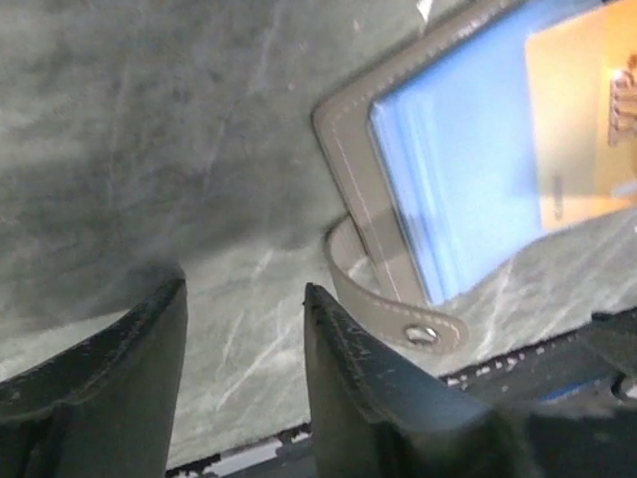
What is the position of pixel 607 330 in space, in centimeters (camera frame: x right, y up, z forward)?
(7.4, -2.4, 15.2)

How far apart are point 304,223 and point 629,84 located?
9.6cm

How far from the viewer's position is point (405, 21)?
5.21 inches

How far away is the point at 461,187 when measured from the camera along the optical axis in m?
0.16

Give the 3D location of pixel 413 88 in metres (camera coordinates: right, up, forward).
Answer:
(0.022, 0.035, 0.133)

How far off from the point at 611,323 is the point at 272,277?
92 millimetres

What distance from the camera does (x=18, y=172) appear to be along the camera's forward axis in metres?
0.11

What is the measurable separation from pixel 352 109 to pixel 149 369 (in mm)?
79

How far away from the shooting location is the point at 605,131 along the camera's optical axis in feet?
0.56

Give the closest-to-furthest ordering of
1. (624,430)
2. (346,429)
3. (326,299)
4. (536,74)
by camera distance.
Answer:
(624,430) → (346,429) → (326,299) → (536,74)

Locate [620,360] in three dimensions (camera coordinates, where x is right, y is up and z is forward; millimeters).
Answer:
(80, -32, 156)

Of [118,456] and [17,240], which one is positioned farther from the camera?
[17,240]

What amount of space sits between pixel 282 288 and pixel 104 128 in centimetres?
7.9

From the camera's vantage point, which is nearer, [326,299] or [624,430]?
[624,430]

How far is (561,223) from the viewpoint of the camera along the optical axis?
20.0 cm

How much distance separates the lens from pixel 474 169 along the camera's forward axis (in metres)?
0.16

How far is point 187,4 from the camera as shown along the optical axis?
104mm

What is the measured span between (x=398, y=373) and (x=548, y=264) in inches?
7.40

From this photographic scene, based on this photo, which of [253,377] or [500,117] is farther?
[253,377]

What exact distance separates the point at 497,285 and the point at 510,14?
13.1 cm

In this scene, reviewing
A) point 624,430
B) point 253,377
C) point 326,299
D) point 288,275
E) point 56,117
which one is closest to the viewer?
point 624,430

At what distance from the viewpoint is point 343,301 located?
16.7 centimetres

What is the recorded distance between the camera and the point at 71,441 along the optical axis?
0.196 feet
